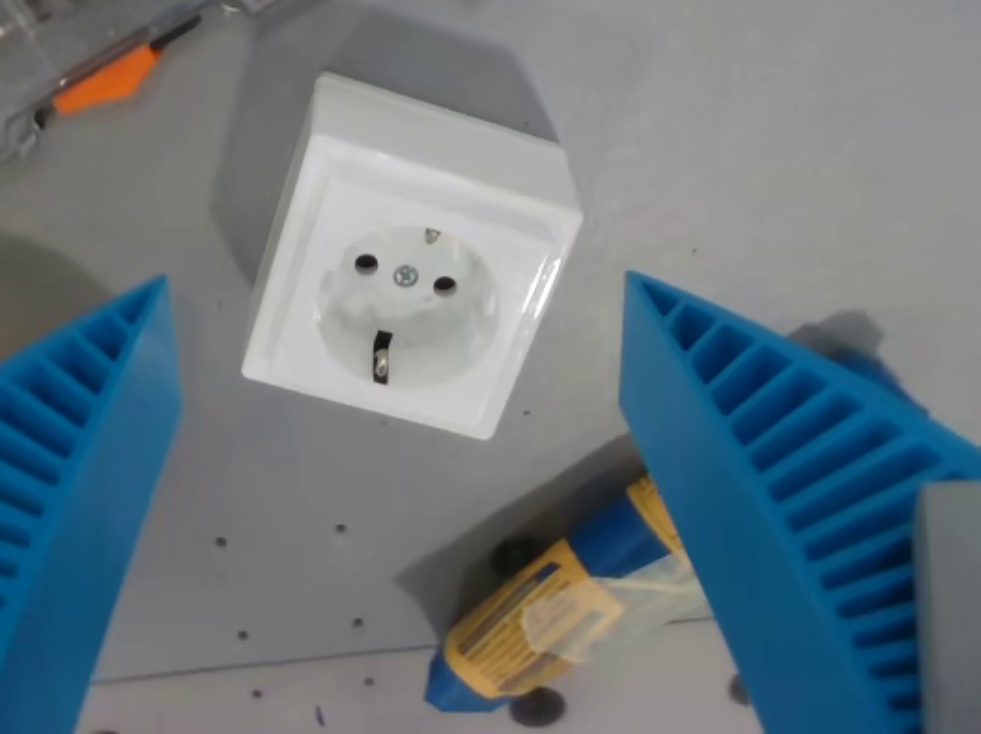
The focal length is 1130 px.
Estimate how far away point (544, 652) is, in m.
0.313
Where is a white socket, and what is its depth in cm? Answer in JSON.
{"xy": [428, 225], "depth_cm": 23.8}
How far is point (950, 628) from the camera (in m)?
0.087
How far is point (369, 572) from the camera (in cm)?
34.1
